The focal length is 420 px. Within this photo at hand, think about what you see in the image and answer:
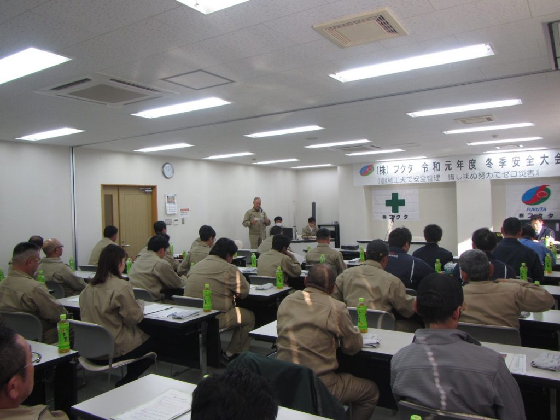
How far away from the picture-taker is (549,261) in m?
5.03

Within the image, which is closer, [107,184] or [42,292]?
[42,292]

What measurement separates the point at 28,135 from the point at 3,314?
13.0 feet

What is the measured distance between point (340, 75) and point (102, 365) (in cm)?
315

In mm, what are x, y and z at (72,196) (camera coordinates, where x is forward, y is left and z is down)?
(7680, 3800, -255)

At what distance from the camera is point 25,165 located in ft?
23.3

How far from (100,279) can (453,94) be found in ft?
13.0

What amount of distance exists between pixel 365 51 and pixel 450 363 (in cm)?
246

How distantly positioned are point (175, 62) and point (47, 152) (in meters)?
5.16

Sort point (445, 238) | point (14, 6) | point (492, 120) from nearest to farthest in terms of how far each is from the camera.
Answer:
point (14, 6)
point (492, 120)
point (445, 238)

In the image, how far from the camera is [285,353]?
7.80 ft

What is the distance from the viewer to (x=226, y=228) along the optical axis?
10914mm

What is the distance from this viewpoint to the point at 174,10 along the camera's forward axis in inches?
98.1

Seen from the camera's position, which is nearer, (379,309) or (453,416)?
(453,416)

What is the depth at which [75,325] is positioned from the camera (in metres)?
3.07

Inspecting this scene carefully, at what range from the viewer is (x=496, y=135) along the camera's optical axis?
287 inches

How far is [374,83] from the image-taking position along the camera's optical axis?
4.09 metres

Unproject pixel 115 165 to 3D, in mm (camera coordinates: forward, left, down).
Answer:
(8414, 3308, -883)

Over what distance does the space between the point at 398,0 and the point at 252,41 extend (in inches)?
40.8

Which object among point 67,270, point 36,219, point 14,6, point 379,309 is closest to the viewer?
point 14,6

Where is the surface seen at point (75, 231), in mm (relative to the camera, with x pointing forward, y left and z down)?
(7707, 3753, 387)

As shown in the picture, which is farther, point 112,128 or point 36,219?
point 36,219

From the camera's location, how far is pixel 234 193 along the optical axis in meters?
11.3
